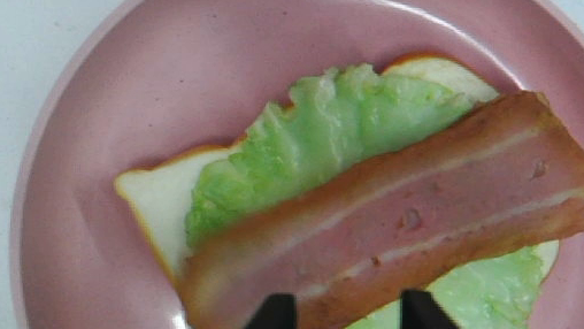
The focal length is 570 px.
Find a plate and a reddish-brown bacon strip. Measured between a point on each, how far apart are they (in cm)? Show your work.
Plate: pixel (256, 14), depth: about 19.6 cm
Reddish-brown bacon strip: pixel (499, 183), depth: about 18.1 cm
Gap in the image plane: about 9.9 cm
Depth gap = 19.6 - 18.1 = 1.5 cm
Straight-line distance = sqrt(gap in the image plane^2 + depth gap^2) = sqrt(9.9^2 + 1.5^2) = 10.0 cm
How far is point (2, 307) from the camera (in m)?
0.20
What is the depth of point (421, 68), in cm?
19.1
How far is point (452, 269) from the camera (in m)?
0.18
